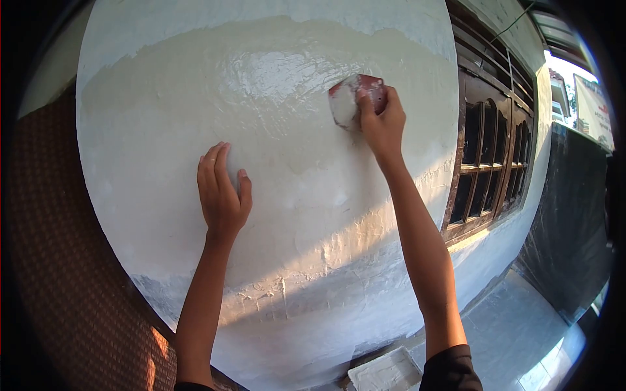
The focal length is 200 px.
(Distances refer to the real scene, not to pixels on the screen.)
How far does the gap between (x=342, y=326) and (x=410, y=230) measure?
0.531 m

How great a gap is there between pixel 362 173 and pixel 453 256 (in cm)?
57.9

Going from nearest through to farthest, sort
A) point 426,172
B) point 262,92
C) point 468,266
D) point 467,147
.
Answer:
point 262,92 → point 426,172 → point 467,147 → point 468,266

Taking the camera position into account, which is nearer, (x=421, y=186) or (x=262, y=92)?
(x=262, y=92)

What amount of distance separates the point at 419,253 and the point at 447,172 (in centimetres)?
30.8

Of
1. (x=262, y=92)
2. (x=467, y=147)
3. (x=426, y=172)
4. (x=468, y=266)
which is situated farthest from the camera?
(x=468, y=266)

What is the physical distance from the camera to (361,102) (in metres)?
0.287

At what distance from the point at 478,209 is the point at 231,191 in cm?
89.7

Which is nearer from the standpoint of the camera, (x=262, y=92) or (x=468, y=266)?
(x=262, y=92)

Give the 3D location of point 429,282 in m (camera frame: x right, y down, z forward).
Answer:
(0.179, 0.126, 0.250)

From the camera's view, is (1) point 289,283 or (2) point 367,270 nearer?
(1) point 289,283

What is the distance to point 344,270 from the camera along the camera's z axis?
477 millimetres

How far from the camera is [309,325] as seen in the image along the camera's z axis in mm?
555

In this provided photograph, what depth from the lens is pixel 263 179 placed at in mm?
336

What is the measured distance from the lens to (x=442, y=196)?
472 mm

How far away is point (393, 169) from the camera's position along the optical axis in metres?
0.272

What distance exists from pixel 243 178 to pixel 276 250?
6.68 inches

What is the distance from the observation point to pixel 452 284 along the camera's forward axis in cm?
24.2

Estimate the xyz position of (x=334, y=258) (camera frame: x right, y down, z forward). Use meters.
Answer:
(0.051, 0.134, 0.449)

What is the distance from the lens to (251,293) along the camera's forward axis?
438mm

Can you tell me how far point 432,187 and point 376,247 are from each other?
0.692ft

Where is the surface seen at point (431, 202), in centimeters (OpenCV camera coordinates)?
(31.5, 0.4, 46.4)

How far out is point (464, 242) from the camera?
0.641m
